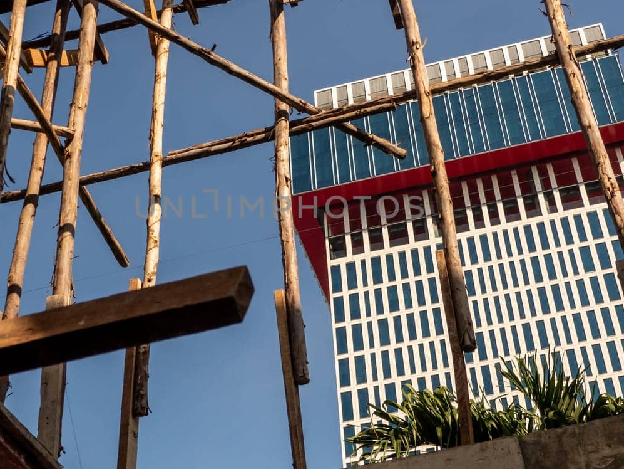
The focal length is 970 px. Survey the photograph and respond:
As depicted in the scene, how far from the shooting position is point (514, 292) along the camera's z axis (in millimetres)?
66445

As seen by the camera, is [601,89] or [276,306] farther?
[601,89]

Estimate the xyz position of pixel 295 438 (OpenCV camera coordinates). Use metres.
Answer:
(-0.10, 1.18, 5.64)

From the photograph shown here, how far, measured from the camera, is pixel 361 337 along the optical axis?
69.2 meters

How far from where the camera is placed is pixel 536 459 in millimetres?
4663

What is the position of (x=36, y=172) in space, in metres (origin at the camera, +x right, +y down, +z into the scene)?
(-2.29, -0.52, 7.98)

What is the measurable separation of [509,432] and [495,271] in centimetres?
5987

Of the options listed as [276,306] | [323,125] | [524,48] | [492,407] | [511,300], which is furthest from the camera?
[524,48]

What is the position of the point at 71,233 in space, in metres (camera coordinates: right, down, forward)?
(-1.82, -0.01, 7.28)

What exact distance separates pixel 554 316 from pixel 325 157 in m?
23.2

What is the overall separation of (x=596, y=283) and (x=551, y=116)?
1487 centimetres

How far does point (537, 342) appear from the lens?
209 feet

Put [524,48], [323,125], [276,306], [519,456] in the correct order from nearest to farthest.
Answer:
[519,456] < [276,306] < [323,125] < [524,48]

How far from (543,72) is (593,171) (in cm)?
1260

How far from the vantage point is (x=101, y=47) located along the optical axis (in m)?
9.66

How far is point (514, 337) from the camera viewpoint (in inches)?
2531

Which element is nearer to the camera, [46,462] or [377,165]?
[46,462]

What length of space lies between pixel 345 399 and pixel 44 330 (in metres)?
65.5

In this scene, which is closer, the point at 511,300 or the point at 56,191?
the point at 56,191

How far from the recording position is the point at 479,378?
6208cm

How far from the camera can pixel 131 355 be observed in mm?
6037

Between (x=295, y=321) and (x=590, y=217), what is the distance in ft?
211

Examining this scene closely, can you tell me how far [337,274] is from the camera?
72872 millimetres
